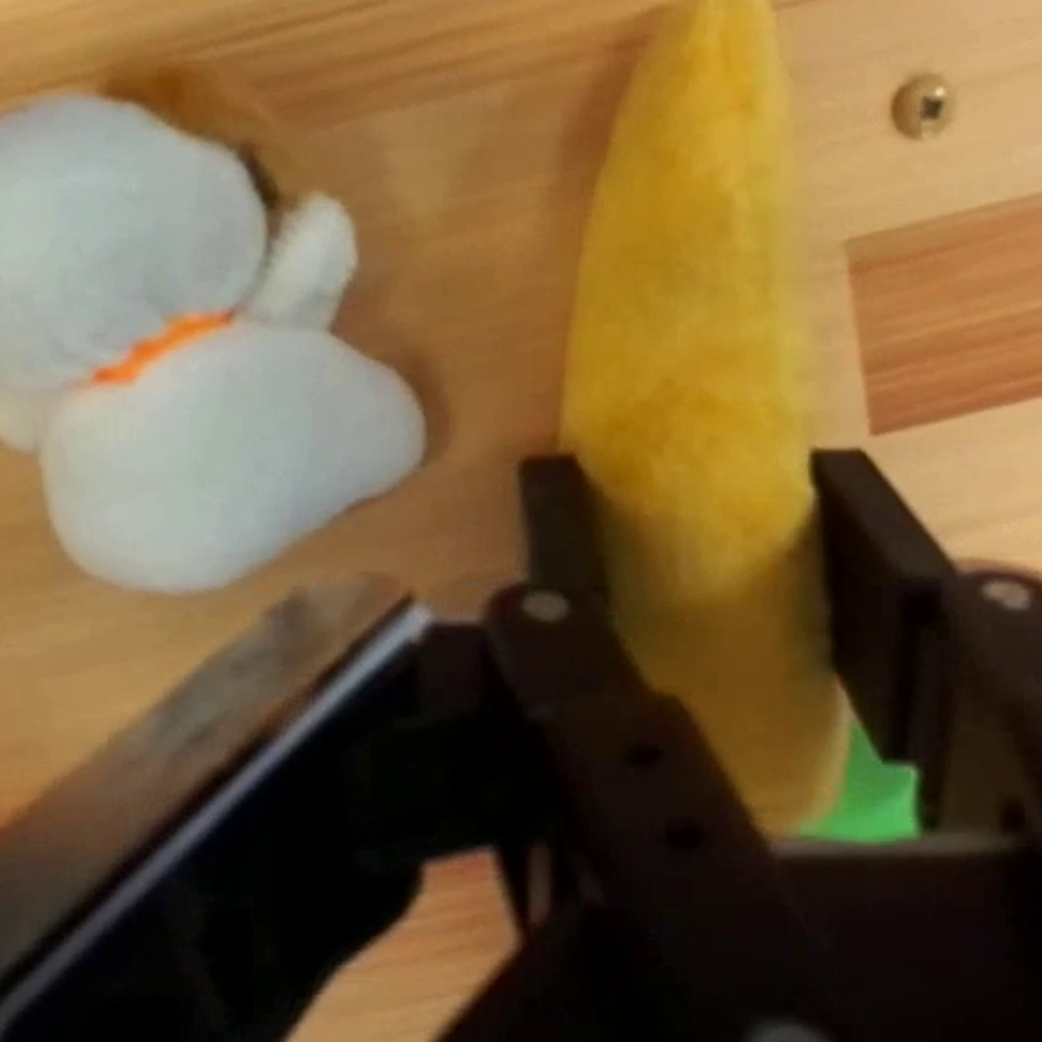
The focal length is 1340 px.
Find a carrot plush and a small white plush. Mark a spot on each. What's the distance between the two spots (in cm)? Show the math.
Carrot plush: pixel (694, 249), depth ≈ 15.5 cm
Small white plush: pixel (212, 440), depth ≈ 15.3 cm
Gap across the image ≈ 6.0 cm
Depth gap = 15.5 - 15.3 = 0.2 cm
Total distance = √(gap across the image² + depth gap²) = √(6.0² + 0.2²) = 6.0 cm
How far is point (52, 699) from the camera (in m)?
0.209
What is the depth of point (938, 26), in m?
0.178
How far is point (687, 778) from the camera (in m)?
0.094
